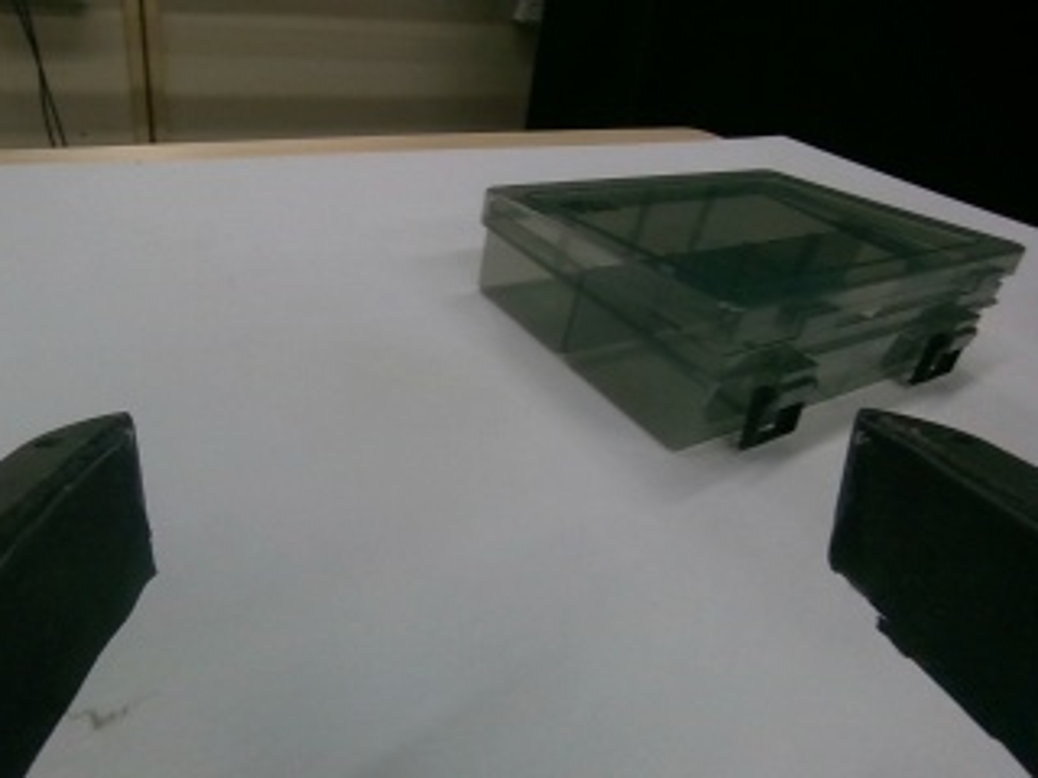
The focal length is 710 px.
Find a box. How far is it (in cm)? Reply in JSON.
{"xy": [734, 293], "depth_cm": 22.4}
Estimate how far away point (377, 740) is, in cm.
14.9
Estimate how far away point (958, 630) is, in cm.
7.4
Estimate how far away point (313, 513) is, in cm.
20.0
